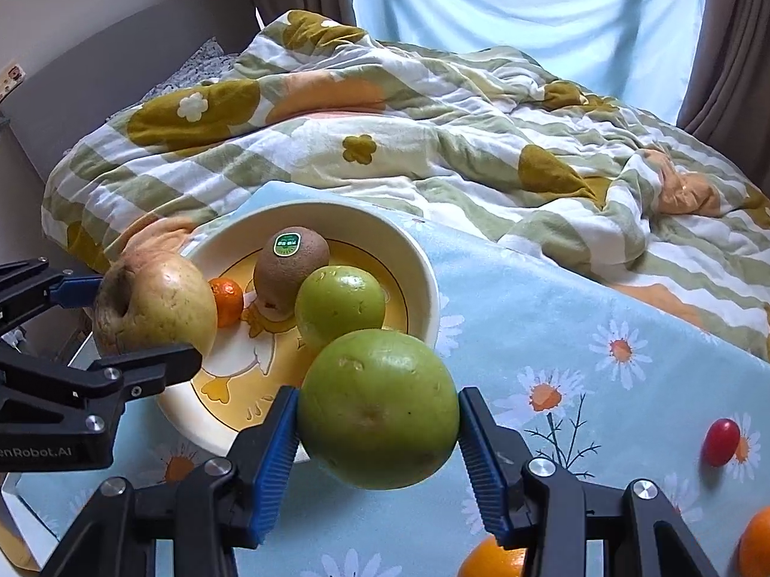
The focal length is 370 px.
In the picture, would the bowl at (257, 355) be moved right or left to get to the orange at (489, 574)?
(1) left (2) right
(2) right
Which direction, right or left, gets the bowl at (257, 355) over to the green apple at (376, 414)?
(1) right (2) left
(1) right
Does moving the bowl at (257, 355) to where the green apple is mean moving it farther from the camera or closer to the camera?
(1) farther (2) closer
(2) closer
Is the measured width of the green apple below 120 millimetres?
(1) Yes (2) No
(1) Yes
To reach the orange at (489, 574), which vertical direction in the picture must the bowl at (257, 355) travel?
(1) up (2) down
(2) down
